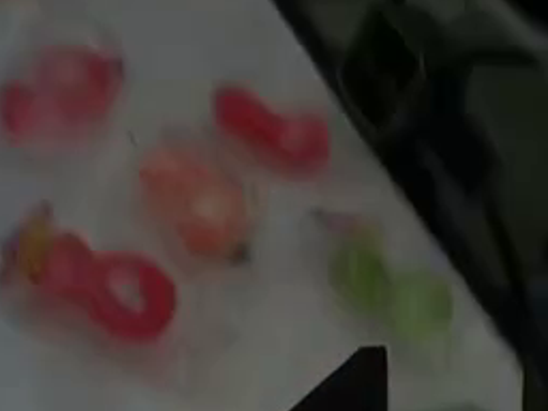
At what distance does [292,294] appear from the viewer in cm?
22.9

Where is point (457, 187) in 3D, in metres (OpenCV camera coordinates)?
(0.074, -0.007, 0.273)

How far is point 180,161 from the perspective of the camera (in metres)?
0.258

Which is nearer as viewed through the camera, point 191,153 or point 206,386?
point 206,386

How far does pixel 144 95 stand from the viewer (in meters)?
0.278

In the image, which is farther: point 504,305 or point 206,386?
point 504,305

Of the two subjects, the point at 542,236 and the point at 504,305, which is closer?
the point at 504,305

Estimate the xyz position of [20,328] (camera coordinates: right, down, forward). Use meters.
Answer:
(-0.067, 0.034, 0.200)

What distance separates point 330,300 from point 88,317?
0.074 m

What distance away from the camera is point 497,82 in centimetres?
200.9

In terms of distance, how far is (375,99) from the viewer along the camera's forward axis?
0.289 meters

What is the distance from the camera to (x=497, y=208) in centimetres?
26.9

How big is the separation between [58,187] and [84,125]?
0.102 feet

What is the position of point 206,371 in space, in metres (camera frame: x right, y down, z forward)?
(-0.019, 0.048, 0.202)

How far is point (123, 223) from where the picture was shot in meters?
0.233

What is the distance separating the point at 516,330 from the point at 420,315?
0.040m

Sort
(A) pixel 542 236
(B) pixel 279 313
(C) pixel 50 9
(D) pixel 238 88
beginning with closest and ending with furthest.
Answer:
1. (B) pixel 279 313
2. (D) pixel 238 88
3. (C) pixel 50 9
4. (A) pixel 542 236

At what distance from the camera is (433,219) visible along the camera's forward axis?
0.269m

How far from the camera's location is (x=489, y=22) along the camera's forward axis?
2.256 meters

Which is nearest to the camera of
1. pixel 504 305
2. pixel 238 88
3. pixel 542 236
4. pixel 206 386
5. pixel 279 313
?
pixel 206 386

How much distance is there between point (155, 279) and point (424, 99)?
12.9cm

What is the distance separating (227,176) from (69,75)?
0.221 feet

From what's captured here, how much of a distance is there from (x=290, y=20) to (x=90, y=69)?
108 mm
